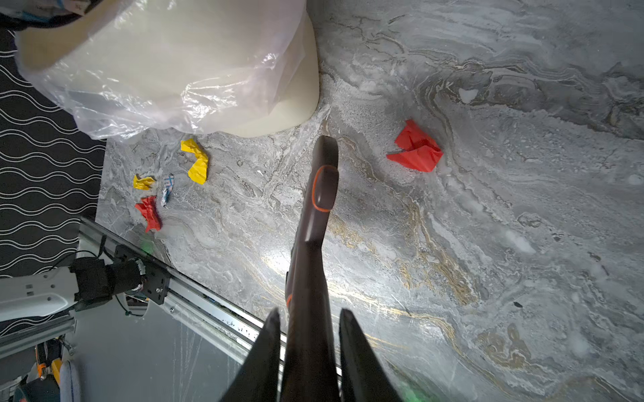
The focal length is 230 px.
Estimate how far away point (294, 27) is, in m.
0.203
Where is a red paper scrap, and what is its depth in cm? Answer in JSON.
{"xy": [421, 155], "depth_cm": 28.8}
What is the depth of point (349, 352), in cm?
6.6
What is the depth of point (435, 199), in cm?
30.0
